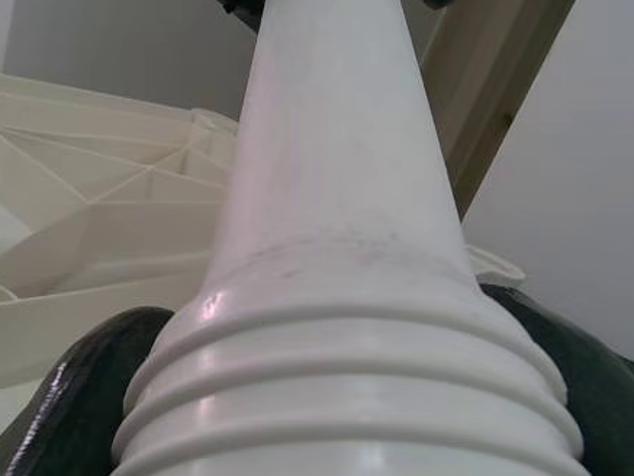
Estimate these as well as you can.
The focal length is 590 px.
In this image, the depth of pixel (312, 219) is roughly sixty-six millimetres.
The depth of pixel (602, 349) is seventy-three millimetres.
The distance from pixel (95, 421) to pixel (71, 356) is twelve millimetres.
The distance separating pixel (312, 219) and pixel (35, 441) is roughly thirty-eight millimetres.
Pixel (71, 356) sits seventy millimetres from the camera.
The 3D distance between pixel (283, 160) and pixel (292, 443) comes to thirty-five millimetres.
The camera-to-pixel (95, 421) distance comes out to sixty-two millimetres.
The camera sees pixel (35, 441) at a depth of fifty-eight millimetres.
